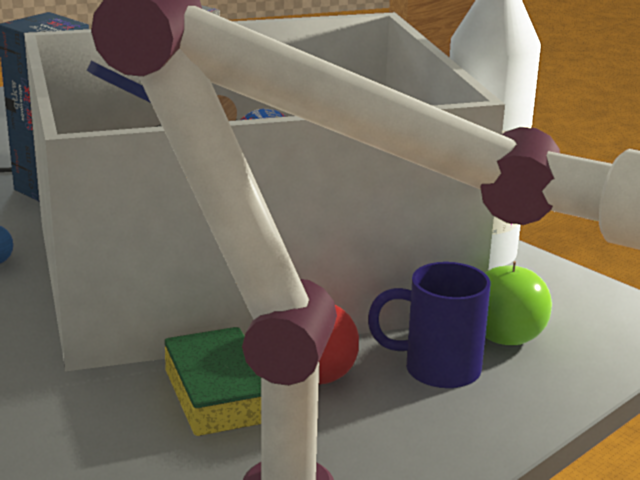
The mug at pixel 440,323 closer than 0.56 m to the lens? No
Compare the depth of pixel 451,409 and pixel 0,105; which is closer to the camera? Pixel 451,409 is closest.
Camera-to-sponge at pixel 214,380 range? It's roughly 0.971 m from the lens.
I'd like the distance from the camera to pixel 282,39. I'd estimate 1.265 m.
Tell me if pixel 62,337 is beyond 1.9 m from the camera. No
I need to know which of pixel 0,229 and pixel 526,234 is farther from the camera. I'd go with pixel 526,234.
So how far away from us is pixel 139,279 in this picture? Looks like 1.018 m.
